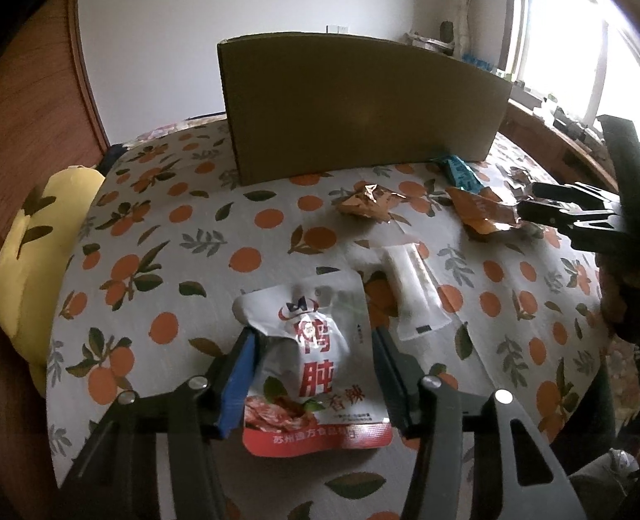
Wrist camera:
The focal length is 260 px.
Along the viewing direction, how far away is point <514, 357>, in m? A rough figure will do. 0.12 m from the camera.
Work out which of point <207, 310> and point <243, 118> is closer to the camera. The closer one is point <207, 310>.
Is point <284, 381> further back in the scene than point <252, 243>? No.
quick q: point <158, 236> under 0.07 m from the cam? No.
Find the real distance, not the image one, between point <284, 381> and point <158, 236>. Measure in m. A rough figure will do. Approximately 0.15 m.
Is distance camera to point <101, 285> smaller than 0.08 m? No.
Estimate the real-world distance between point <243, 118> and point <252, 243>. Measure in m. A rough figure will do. It's about 0.09 m.
